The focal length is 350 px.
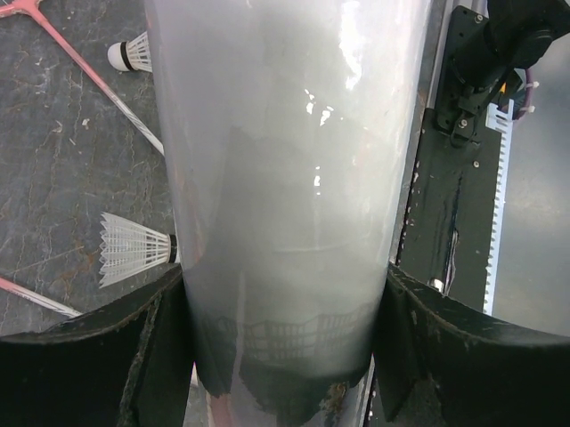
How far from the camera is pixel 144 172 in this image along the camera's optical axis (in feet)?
1.12

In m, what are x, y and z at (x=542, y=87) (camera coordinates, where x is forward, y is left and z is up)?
(0.500, -0.366, 0.185)

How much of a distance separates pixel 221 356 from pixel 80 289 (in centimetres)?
27.2

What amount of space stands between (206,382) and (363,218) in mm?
70

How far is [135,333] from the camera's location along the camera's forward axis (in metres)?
0.07

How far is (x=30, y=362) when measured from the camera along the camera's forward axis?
4.8 cm

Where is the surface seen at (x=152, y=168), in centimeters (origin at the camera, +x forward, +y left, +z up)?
(34.5, 13.6, 4.6)

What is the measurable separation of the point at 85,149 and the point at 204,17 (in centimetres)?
32.5

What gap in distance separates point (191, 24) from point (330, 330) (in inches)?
3.03

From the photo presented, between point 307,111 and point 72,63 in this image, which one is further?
point 72,63

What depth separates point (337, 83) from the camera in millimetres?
69

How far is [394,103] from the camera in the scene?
7.8cm

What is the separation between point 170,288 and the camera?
0.10 metres

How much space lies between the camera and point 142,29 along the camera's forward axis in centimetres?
37.3

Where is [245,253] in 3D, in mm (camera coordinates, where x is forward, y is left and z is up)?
(81, 10, -9)

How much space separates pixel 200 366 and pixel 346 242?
2.39 inches

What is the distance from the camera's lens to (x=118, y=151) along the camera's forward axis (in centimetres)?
34.0

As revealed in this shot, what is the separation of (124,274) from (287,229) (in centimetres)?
28.3

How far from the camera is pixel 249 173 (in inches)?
2.90

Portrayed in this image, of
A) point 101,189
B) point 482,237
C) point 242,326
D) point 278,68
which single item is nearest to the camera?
point 278,68

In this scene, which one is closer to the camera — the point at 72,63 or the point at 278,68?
the point at 278,68

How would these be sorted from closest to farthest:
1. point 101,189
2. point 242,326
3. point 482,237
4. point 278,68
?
point 278,68 → point 242,326 → point 101,189 → point 482,237

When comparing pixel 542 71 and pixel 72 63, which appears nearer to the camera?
pixel 72 63
